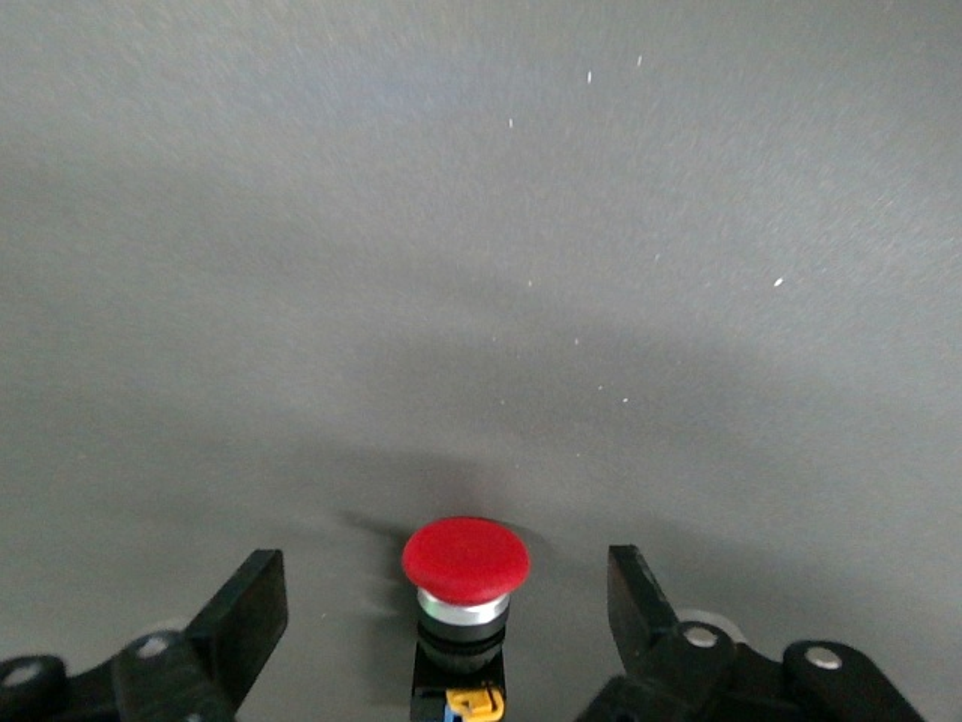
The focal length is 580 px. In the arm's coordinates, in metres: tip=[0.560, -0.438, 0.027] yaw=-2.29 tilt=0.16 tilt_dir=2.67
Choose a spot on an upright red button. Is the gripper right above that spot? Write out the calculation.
Upright red button: at (465, 558)
Where the gripper would land: (449, 575)
Offset right in the image ≈ 0.004 m
Offset up in the image ≈ 0.001 m
Image right, in the arm's axes = (cos(yaw), sin(yaw)) = (cos(-2.29), sin(-2.29)) = (-0.659, -0.752)
Image up, in the arm's axes = (-sin(yaw), cos(yaw)) = (0.752, -0.659)
Move = offset right * image right + offset up * image up = 0.004 * (-0.659, -0.752) + 0.001 * (0.752, -0.659) = (-0.002, -0.004) m
New position = tip + move = (0.560, -0.438) + (-0.002, -0.004) = (0.558, -0.442) m
Length of the move = sqrt((-0.002)^2 + (-0.004)^2) = 0.004 m
Lined up (within 0.02 m)? 0.004 < 0.02, so yes
